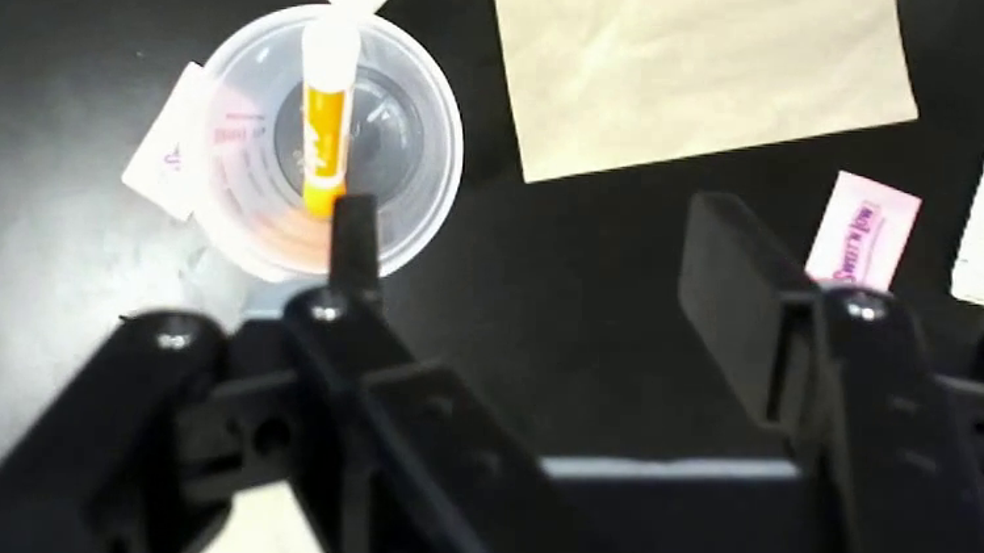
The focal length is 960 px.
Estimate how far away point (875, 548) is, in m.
0.075
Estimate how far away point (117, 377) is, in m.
0.107
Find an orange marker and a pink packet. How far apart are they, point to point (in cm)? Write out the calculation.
Orange marker: at (331, 32), depth ≈ 31.3 cm
Pink packet: at (869, 209), depth ≈ 40.5 cm
Gap across the image ≈ 23.2 cm
Depth gap = 40.5 - 31.3 = 9.2 cm
Distance = sqrt(gap across the image^2 + depth gap^2) = sqrt(23.2^2 + 9.2^2) = 25.0 cm
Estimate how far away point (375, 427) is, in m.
0.093
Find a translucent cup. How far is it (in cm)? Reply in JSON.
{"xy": [245, 150], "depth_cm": 35.3}
